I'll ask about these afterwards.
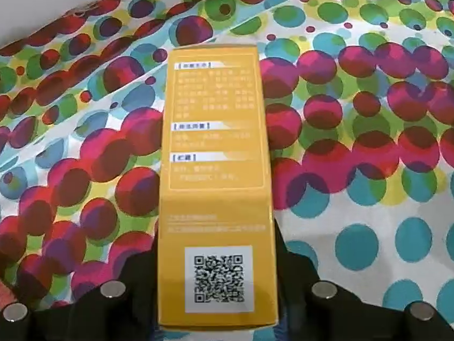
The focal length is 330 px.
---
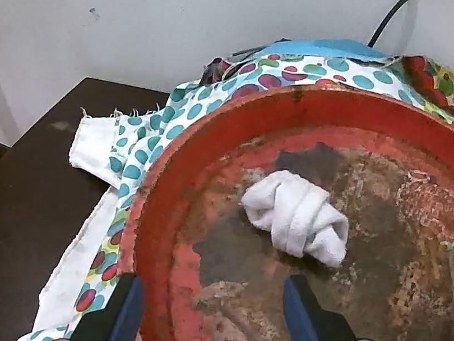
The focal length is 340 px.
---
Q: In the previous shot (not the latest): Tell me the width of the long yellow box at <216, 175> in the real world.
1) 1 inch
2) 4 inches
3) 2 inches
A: 1
